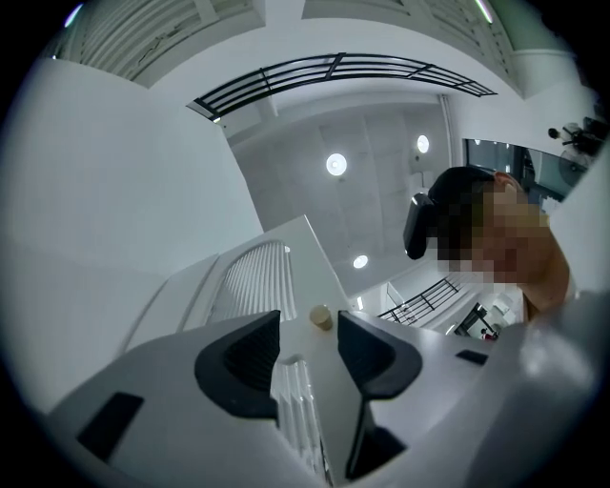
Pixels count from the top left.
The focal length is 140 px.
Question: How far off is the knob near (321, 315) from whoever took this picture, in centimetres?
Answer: 12 cm

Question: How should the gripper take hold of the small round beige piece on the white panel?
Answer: Close both jaws gently around its sides.

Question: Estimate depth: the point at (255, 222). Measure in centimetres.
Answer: 174 cm

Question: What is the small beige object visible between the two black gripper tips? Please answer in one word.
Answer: Knob

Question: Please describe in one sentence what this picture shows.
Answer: A fisheye view from a gripper shows its black-tipped jaws near a small beige knob on a white panel, with a person wearing a dark head-mounted device at the right and a high ceiling with round lights above.

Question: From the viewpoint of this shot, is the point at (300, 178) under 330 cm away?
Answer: No

